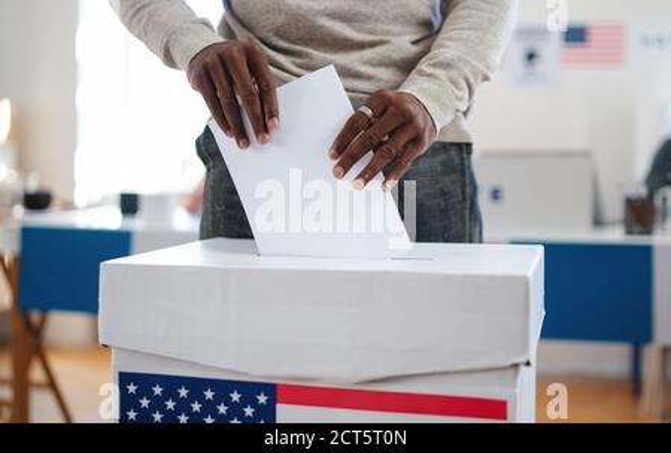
the blue jeans depth (from camera) (feet): 5
